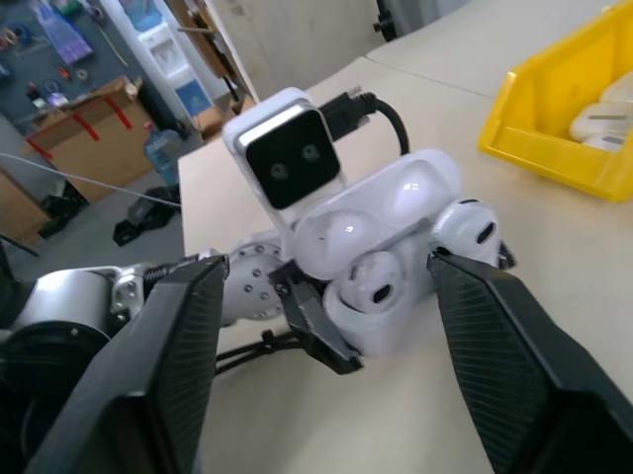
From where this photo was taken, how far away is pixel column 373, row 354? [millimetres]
136 millimetres

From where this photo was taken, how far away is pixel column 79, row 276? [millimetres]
270 millimetres

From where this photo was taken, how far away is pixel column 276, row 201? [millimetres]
186 millimetres

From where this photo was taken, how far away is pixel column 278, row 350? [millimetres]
287 millimetres

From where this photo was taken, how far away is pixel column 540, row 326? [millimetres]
65 millimetres

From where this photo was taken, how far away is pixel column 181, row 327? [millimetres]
67 millimetres

